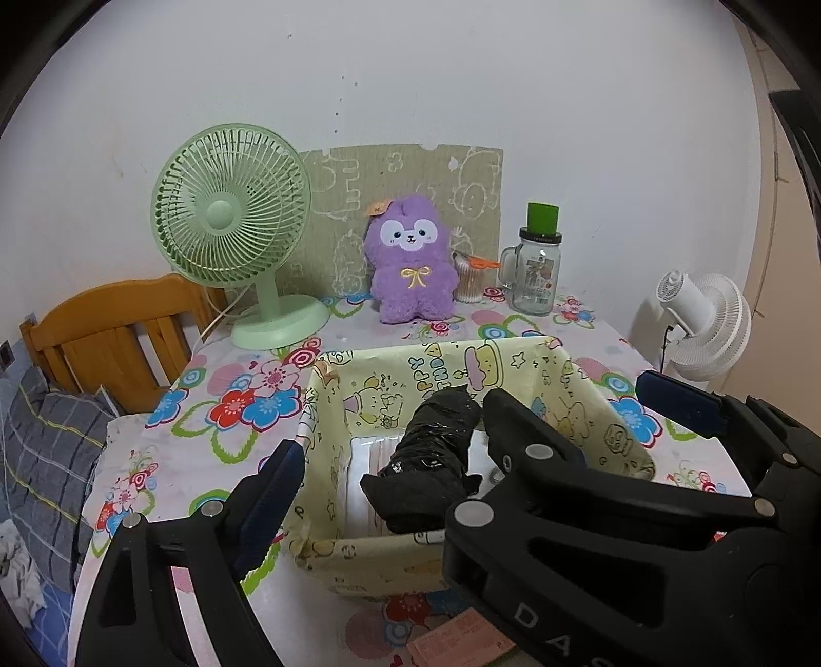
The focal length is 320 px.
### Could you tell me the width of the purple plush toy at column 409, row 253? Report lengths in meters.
0.127m

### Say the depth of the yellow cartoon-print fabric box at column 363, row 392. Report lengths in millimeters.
249mm

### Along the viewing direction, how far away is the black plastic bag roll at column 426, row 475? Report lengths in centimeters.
14.9cm

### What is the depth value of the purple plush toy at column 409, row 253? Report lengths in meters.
0.460m

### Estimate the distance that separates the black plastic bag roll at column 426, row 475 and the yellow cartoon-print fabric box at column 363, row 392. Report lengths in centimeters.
11.4cm

